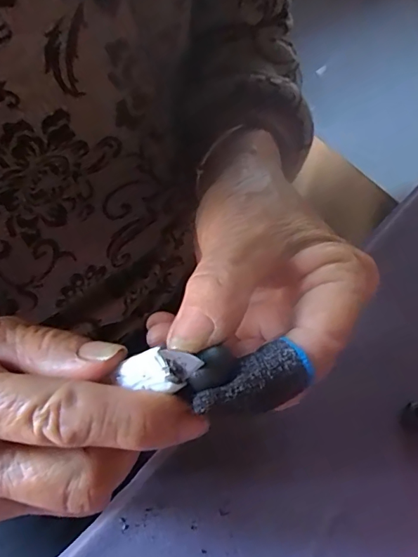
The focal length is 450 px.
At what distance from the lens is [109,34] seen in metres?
0.189

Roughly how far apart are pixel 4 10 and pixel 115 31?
0.047m

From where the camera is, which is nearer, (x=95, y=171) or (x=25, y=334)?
(x=25, y=334)

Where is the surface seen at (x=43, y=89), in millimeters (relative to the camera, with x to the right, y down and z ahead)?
(-66, -74, 181)

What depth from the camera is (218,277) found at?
146 mm

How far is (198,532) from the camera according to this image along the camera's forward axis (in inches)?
8.88

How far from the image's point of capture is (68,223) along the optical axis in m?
0.226

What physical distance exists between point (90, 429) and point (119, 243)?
0.463 ft

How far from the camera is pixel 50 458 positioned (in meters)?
0.140

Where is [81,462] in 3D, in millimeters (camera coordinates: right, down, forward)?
(-42, 60, 140)

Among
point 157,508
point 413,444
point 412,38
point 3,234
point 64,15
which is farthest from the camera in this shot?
point 412,38

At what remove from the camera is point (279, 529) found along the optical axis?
23.1cm

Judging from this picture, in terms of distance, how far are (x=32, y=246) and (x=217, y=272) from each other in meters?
0.115

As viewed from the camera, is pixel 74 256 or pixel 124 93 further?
pixel 74 256

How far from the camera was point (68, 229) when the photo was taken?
8.96 inches

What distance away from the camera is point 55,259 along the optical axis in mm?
231

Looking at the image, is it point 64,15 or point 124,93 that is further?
point 124,93

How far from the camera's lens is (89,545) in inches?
8.59

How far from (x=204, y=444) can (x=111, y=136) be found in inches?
6.66

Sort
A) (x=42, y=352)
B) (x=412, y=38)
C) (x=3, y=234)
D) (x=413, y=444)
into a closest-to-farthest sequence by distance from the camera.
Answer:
(x=42, y=352), (x=3, y=234), (x=413, y=444), (x=412, y=38)

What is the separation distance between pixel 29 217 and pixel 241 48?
0.164 meters

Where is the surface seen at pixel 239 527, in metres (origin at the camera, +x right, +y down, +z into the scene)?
(0.016, 0.130, 0.229)

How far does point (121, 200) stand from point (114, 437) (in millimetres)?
142
